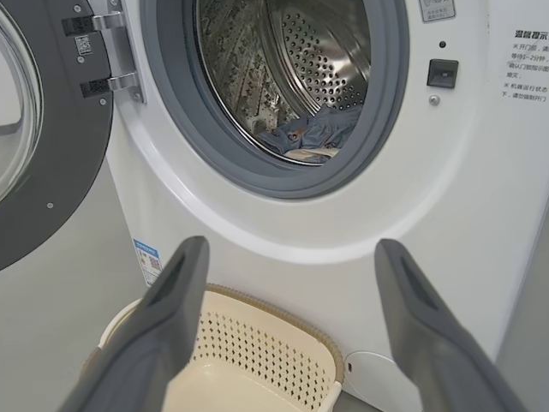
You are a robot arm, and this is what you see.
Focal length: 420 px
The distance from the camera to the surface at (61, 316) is 761 mm.
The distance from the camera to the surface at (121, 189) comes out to 662 mm.
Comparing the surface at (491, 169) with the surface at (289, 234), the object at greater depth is the surface at (289, 234).
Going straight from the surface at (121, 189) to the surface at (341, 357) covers 413 mm.
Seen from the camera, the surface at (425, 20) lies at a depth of 316 mm.
